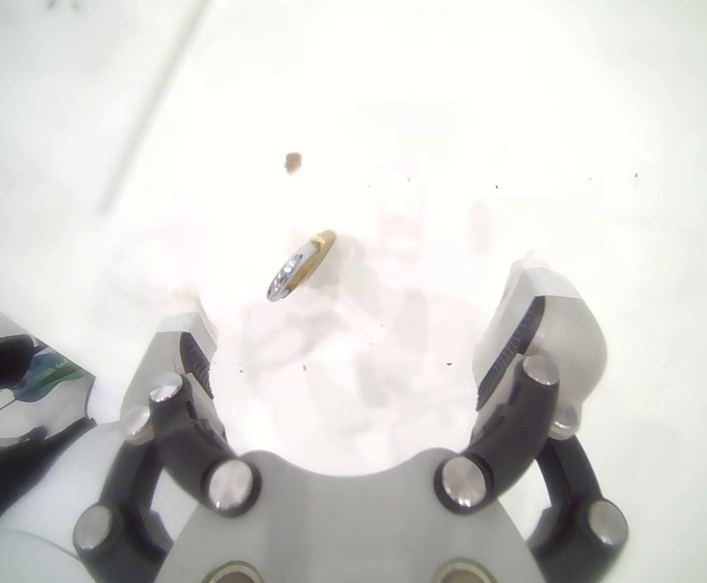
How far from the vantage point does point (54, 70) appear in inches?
7.78

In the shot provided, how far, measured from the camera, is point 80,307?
255 mm

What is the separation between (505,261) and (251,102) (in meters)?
0.191

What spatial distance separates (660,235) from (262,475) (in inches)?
9.55

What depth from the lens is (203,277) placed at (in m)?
0.229

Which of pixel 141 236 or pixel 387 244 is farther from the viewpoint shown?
pixel 141 236

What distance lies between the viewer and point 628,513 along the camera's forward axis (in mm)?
228

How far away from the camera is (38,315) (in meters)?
0.266

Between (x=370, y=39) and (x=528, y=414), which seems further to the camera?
(x=370, y=39)

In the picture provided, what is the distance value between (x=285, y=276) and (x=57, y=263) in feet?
0.763

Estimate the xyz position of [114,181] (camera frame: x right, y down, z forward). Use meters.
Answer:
(-0.175, -0.080, 0.217)

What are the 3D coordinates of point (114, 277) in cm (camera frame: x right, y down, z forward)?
(-19.0, -1.0, 24.1)

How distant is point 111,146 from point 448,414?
1.019 feet

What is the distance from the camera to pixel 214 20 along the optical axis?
0.176 m

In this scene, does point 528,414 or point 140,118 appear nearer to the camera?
point 528,414

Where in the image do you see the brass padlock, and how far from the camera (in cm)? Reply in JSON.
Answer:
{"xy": [303, 265], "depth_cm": 16.2}

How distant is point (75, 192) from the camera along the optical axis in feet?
0.735

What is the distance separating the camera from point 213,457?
6.9 centimetres
